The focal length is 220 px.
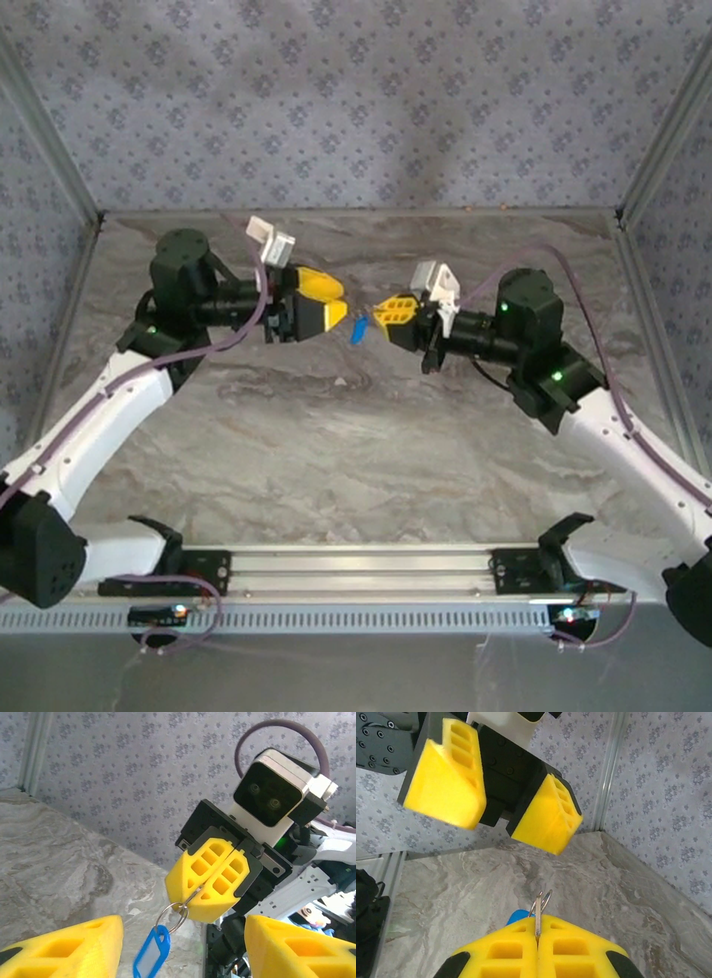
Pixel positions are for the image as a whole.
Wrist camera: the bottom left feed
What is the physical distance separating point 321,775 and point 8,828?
2.213 ft

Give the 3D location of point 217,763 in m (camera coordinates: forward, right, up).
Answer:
(0.665, 0.113, 0.252)

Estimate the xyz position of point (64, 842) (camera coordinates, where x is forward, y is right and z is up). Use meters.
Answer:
(0.619, -0.332, 0.010)

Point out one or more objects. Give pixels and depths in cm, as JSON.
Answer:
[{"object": "keys", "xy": [152, 953], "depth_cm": 13.7}]

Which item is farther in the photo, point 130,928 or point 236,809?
point 130,928

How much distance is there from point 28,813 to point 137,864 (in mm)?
353

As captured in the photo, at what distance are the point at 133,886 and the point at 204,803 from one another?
482 mm

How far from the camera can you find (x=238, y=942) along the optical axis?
0.48 meters

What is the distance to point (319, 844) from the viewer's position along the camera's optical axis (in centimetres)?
31.6

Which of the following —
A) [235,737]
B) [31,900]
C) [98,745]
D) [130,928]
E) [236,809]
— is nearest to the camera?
[236,809]

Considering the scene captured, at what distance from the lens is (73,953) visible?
0.06m

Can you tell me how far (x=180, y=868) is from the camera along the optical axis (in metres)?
0.15

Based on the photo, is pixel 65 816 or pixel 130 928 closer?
pixel 130 928

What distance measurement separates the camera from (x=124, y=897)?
57.0cm

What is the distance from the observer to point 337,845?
1.187ft

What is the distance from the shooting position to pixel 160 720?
0.63 metres

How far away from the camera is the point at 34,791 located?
0.77 meters

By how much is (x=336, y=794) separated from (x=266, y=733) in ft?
0.95
